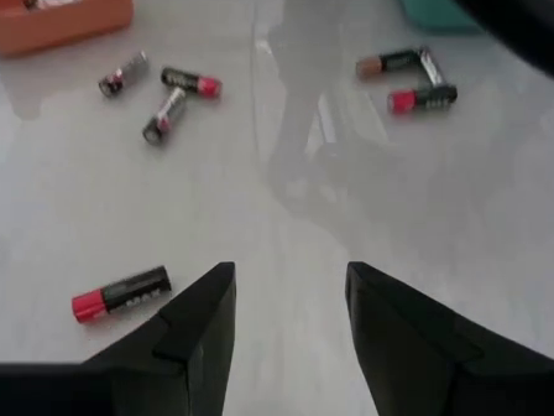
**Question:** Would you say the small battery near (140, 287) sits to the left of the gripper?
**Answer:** Yes.

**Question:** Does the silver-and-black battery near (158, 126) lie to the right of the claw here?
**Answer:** No.

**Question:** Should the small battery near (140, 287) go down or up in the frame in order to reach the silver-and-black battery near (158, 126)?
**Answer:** up

